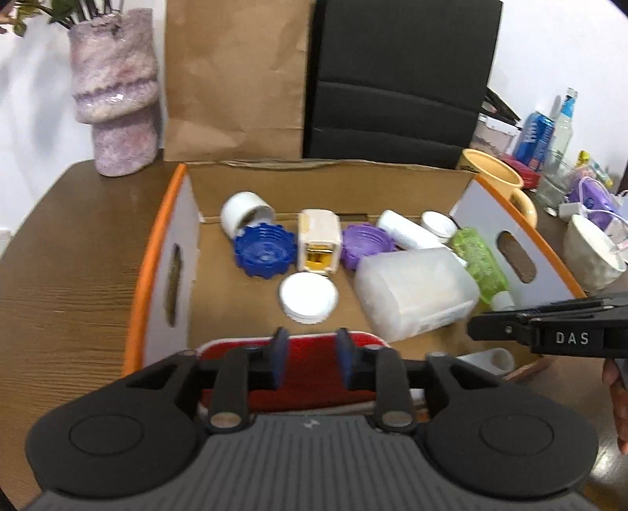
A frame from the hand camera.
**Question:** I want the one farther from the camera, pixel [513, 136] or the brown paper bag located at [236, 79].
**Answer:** Pixel [513, 136].

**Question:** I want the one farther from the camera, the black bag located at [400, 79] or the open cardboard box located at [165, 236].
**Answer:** The black bag.

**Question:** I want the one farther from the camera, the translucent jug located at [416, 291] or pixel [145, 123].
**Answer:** Pixel [145, 123].

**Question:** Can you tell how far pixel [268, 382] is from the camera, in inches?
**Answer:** Around 3.6 in.

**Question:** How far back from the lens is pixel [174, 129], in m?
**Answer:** Around 0.374 m.

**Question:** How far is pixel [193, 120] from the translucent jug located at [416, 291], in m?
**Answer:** Around 0.376 m.

